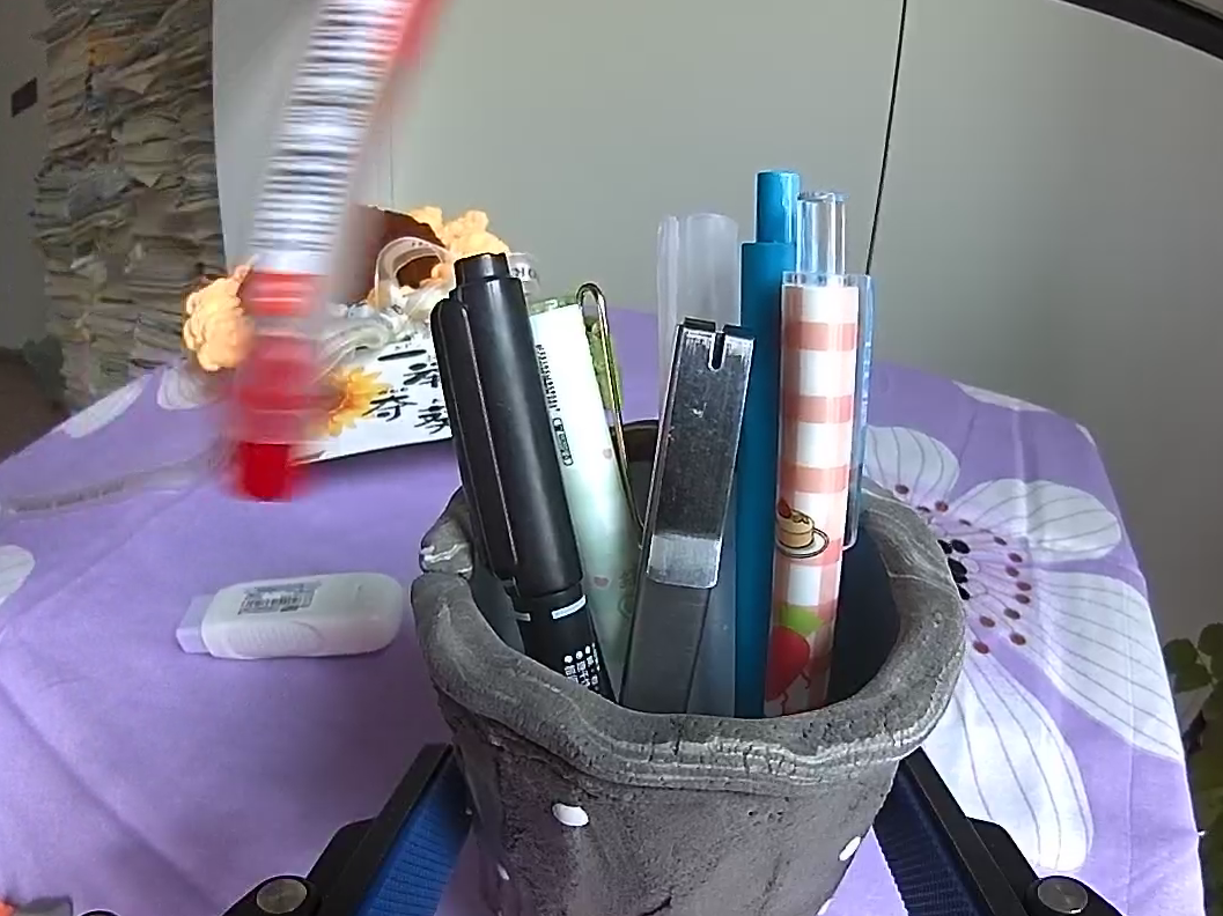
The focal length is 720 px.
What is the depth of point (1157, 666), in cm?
22.0
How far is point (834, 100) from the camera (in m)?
0.501
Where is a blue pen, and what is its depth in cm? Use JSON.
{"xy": [767, 257], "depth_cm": 8.9}
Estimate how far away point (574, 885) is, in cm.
8.4
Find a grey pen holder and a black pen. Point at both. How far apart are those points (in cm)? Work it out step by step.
Grey pen holder: pixel (664, 863), depth ≈ 7.5 cm
Black pen: pixel (484, 351), depth ≈ 8.3 cm
Offset in the image plane ≈ 6.4 cm
Depth offset = 8.3 − 7.5 = 0.8 cm
Total distance = √(offset in the image plane² + depth offset²) = √(6.4² + 0.8²) = 6.4 cm
